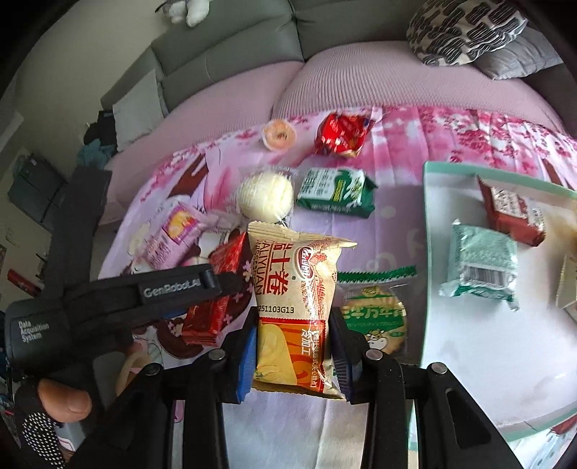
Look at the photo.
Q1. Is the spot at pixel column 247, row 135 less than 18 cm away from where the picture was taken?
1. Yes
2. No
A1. 2

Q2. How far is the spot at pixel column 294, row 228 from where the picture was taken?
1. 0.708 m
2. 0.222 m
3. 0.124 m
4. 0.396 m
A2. 2

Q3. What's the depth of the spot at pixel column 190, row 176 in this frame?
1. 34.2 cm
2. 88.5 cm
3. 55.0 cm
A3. 1

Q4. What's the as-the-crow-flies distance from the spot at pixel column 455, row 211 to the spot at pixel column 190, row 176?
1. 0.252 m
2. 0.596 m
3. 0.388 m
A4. 3

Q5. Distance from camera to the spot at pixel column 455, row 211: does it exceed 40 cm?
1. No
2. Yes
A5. 1

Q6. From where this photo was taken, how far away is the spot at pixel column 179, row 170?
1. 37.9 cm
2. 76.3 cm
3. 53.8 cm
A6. 1

